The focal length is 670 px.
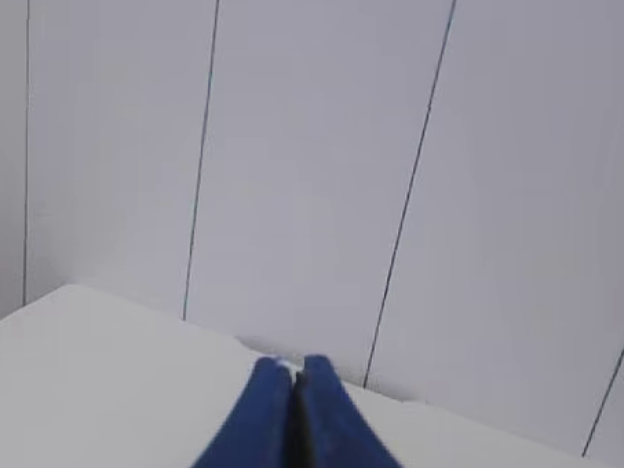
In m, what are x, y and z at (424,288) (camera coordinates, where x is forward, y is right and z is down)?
(1.203, 0.200, 0.096)

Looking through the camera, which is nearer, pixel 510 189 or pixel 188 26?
pixel 510 189

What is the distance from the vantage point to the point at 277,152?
1.23 metres

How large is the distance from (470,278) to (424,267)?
0.08 m

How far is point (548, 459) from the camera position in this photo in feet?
3.88

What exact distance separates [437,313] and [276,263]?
319mm

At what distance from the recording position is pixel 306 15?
1.13 m

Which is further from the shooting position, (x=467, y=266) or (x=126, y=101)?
(x=126, y=101)

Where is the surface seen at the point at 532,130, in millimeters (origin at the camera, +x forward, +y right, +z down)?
(1052, 338, -160)

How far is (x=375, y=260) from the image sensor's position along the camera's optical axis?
122.8cm

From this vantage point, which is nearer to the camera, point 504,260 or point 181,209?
point 504,260

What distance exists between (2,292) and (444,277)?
1.04 meters

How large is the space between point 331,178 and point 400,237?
16.1 centimetres

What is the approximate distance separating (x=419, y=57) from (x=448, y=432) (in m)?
0.65

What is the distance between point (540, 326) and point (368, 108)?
46.7cm

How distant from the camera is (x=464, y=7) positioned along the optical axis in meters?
1.03

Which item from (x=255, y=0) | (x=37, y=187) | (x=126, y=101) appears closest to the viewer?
(x=255, y=0)

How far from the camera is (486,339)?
46.84 inches

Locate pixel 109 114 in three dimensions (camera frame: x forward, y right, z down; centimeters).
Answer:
(133.1, -40.0, -23.5)

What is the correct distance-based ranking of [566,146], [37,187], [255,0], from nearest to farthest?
[566,146] → [255,0] → [37,187]

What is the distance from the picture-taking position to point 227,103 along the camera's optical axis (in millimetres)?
1236

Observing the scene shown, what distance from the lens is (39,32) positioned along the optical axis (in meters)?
1.32

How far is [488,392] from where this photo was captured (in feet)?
4.01
